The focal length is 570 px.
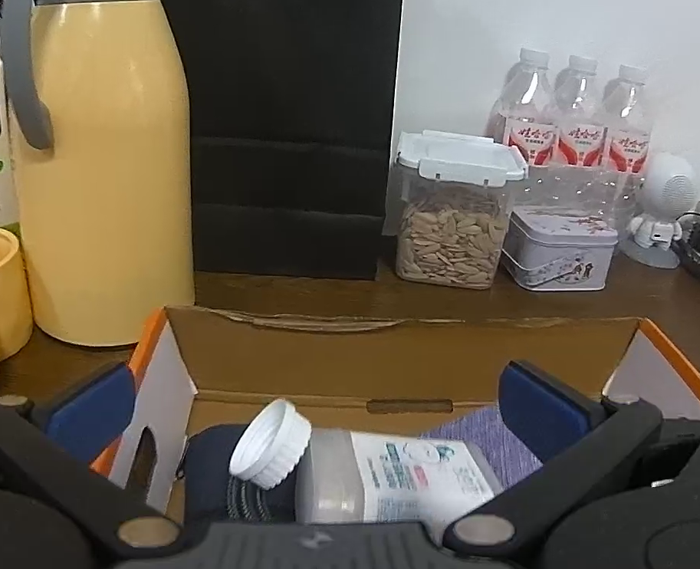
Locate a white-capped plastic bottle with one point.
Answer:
(384, 479)

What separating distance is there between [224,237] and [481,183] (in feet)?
0.781

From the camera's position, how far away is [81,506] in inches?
2.55

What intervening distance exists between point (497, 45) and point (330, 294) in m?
0.322

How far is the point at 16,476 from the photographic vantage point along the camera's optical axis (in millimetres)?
74

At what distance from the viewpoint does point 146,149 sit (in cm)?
36.2

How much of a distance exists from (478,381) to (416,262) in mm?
183

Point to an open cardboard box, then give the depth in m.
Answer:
(399, 349), 0.359 m

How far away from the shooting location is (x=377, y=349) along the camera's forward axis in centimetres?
35.8

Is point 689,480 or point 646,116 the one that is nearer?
point 689,480

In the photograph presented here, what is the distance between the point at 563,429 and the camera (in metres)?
0.109

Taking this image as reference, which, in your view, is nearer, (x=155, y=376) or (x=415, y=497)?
(x=415, y=497)

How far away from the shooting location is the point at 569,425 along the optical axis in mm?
107

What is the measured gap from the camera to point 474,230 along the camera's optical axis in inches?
20.21

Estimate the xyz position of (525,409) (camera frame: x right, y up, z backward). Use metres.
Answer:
(0.041, -0.029, -0.127)

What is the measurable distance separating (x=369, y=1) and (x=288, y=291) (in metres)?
0.265

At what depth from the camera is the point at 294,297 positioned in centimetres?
51.0

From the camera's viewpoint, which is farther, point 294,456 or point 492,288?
point 492,288

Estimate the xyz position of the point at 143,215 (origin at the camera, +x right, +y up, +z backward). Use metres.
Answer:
(-0.144, 0.046, -0.380)
